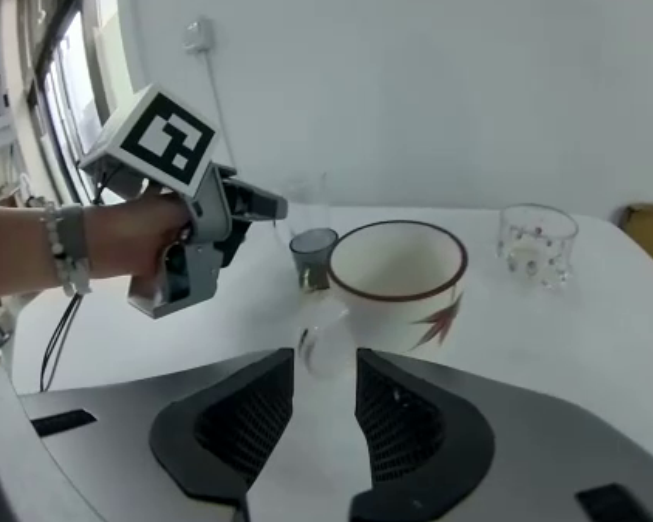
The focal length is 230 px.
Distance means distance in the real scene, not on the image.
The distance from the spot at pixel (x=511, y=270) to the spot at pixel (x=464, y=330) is 104 millimeters.
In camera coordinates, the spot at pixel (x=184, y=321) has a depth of 270 millimeters.
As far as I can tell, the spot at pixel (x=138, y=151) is 110 millimeters from the camera.
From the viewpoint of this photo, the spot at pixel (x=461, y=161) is 443 millimeters away.
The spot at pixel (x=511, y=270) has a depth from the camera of 233 millimeters.
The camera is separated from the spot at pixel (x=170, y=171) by 127 millimeters.
